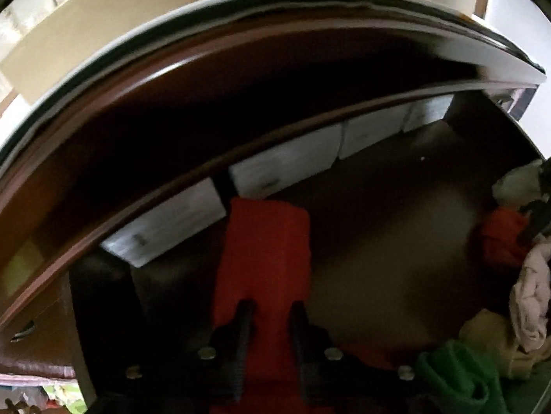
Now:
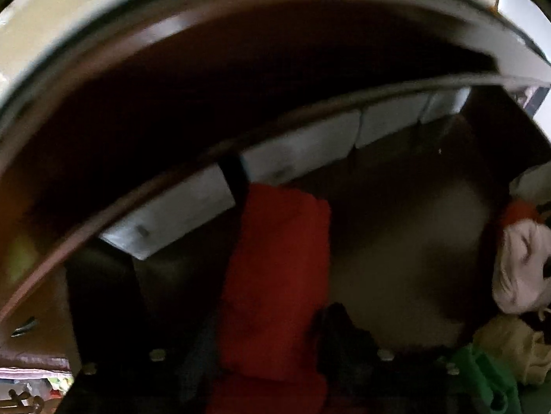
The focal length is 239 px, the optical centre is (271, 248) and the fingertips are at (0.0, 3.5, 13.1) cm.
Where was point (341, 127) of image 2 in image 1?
[324, 140]
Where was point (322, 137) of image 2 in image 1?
[305, 150]
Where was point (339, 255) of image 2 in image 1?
[322, 261]
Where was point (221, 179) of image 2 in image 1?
[213, 192]
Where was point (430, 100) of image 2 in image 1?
[412, 109]
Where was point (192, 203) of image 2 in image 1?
[186, 214]
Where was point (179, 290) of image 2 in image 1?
[174, 295]
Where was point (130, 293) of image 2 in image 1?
[128, 298]
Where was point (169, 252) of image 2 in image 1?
[163, 260]
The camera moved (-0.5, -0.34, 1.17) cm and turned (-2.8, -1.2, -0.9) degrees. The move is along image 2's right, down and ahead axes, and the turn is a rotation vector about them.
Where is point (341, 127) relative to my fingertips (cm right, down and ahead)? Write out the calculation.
Match in image 1: (324, 140)
Lens distortion: too large to triangulate
Depth: about 15.2 cm
Right of the camera: about 5.1 cm
Down from the camera: about -8.7 cm
Offset = (right, down, depth) - fingertips = (5.1, -8.7, 15.2) - (0.0, 3.5, 13.1) = (5.1, -12.2, 2.1) cm
Would the fingertips close on that exact spot? no
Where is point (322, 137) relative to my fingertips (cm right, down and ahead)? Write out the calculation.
Match in image 1: (305, 150)
Lens distortion: too large to triangulate
Depth: about 15.3 cm
Right of the camera: about 3.6 cm
Down from the camera: about -7.8 cm
Offset = (right, down, depth) - fingertips = (3.6, -7.8, 15.3) - (0.0, 3.5, 13.1) = (3.6, -11.3, 2.2) cm
Would the fingertips close on that exact spot? no
